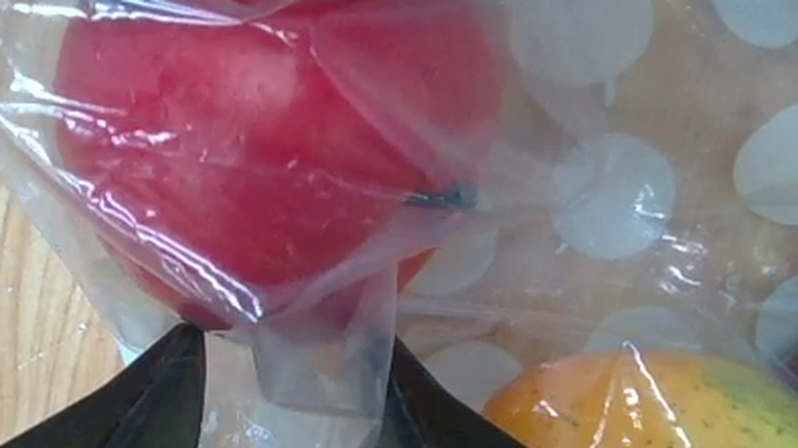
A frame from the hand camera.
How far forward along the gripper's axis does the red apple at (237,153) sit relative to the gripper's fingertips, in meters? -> 0.008 metres
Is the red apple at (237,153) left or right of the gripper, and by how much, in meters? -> 0.006 metres to the left
